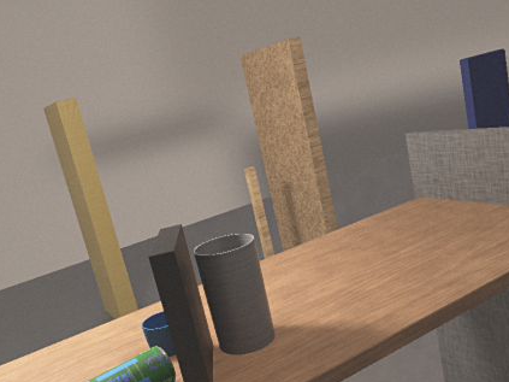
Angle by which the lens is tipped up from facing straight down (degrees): 79 degrees
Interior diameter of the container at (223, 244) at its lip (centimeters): 9.8 cm
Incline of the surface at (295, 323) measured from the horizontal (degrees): 0 degrees
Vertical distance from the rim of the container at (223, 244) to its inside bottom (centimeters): 16.8 cm
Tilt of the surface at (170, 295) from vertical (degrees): 0 degrees
